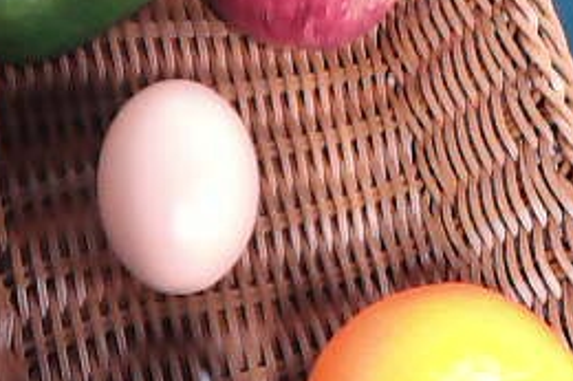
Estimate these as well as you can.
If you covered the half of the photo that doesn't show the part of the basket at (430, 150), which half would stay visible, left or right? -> right
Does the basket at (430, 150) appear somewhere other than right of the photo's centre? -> no
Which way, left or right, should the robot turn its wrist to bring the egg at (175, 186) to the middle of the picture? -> left
